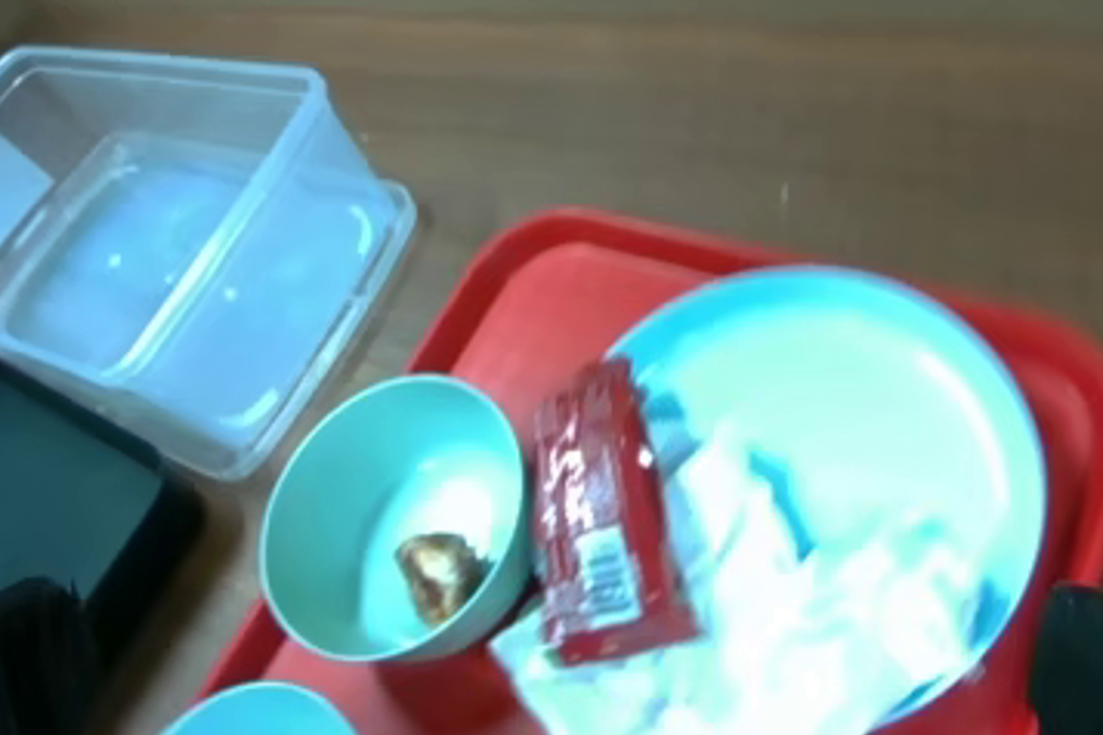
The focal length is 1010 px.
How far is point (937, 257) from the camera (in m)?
0.427
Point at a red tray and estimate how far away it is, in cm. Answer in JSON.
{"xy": [576, 270], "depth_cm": 49.7}
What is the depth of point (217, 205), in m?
0.643
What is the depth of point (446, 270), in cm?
53.7
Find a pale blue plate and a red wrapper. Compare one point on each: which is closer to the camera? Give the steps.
Pale blue plate: pixel (807, 356), depth ~ 41.6 cm
Red wrapper: pixel (616, 609), depth ~ 35.0 cm
Comparison: 35.0 < 41.6
Closer: red wrapper
